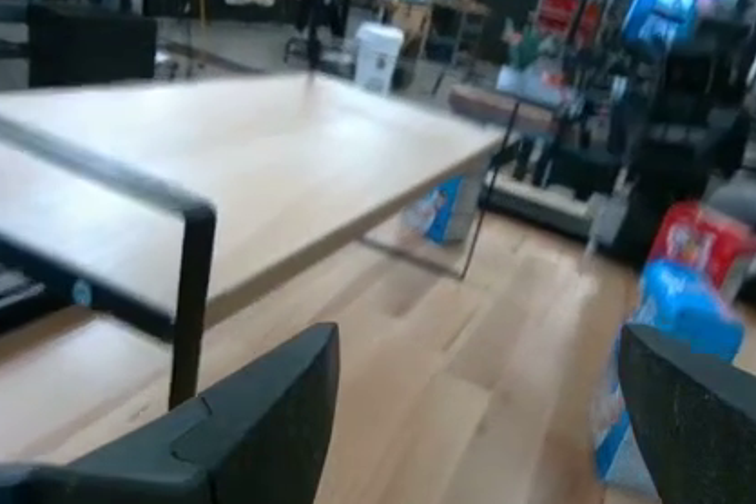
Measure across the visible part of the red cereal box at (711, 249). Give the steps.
True size ≈ 8.3 cm
Edges: (662, 225), (748, 268)
Size in pixels = √((748 − 662)² + (268 − 225)²) = 96 px
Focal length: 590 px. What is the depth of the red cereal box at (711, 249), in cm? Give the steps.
Distance = focal length × true size ÷ size in pixels = 590 × 8.3 ÷ 96 = 51.0 cm
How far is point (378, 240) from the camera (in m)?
0.611
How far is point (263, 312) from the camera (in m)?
0.442
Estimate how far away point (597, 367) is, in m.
0.487
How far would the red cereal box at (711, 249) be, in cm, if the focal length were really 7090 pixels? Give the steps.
Distance = focal length × true size ÷ size in pixels = 7090 × 8.3 ÷ 96 = 613.0 cm
